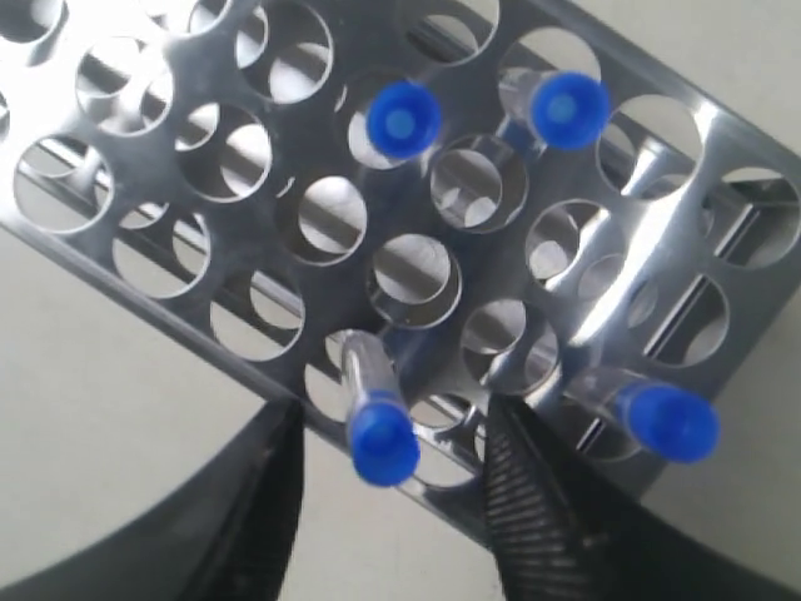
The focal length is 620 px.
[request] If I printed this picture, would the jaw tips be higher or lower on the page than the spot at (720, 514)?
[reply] Higher
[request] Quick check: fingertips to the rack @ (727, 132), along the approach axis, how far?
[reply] About 3.1 centimetres
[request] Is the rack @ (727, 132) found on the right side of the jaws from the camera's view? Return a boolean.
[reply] True
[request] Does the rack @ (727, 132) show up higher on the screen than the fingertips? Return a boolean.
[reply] True
